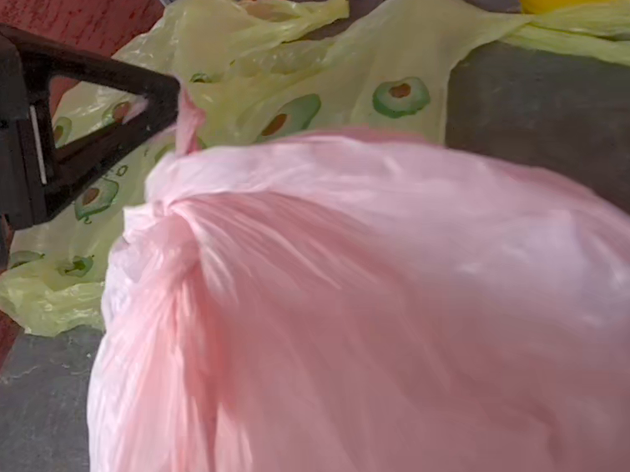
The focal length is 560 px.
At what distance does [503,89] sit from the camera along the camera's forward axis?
0.469m

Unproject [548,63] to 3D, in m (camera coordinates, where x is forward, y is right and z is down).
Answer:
(0.462, 0.153, -0.108)

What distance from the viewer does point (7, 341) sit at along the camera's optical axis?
0.671 meters

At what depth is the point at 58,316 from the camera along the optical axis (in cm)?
48.2

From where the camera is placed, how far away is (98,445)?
0.106 m

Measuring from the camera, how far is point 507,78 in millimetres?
472

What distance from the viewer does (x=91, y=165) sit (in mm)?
220

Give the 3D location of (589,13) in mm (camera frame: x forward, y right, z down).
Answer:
(436, 166, -130)

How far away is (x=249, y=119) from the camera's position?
50.2cm

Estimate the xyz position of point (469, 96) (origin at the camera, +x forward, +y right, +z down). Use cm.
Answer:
(48.1, 10.7, -9.5)

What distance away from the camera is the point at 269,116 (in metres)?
0.495

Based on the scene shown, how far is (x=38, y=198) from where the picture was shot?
0.184m
